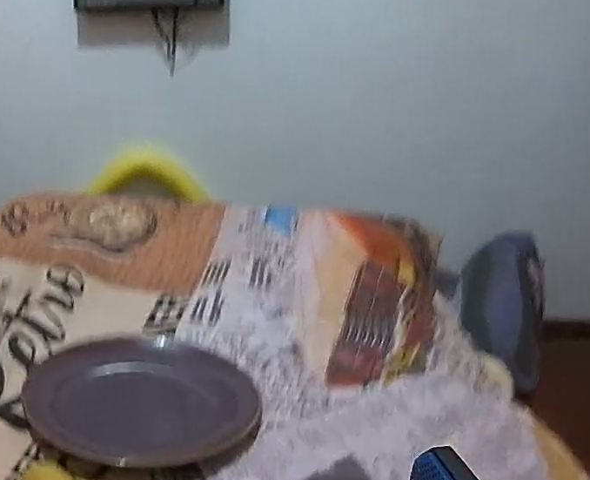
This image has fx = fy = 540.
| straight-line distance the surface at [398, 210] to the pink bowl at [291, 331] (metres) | pink bowl not visible |
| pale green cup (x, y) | not visible |
| Euclidean distance the surface at [316, 226] to the surface at [214, 397] (metres) | 0.352 |
| the dark purple plate at [143, 402] z-depth (metres) | 0.415 |
